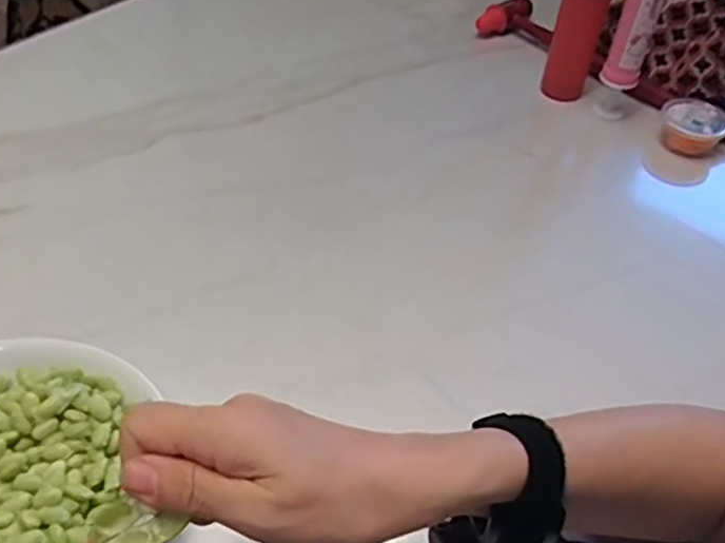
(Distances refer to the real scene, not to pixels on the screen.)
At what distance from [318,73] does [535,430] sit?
0.52 m

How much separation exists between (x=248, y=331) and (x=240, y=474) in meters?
0.25

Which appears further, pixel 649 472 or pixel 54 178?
pixel 54 178

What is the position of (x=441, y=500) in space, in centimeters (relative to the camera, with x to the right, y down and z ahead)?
(3.3, 9.5, 30.0)

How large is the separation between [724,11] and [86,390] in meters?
0.72

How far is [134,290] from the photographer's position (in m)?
0.56

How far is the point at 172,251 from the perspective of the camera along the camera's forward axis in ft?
1.91

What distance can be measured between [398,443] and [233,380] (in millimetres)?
205

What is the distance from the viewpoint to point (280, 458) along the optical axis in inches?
11.04

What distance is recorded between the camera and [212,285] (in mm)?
565

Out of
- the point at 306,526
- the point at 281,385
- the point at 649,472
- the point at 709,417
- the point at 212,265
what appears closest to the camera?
the point at 306,526

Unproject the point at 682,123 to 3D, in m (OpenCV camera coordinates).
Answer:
(0.303, -0.138, 0.712)

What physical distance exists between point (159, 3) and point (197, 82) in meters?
0.12

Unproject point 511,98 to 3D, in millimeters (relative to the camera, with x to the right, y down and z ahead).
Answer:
(152, -174, 774)

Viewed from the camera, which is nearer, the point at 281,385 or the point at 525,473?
the point at 525,473

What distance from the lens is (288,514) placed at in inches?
10.76

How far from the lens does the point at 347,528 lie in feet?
0.92

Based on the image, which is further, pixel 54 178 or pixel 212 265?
pixel 54 178

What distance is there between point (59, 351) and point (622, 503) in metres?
0.34

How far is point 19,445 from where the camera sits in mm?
423

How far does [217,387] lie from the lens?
1.634 feet

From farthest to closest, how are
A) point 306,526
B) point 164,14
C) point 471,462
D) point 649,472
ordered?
1. point 164,14
2. point 649,472
3. point 471,462
4. point 306,526

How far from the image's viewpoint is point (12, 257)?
1.876 ft
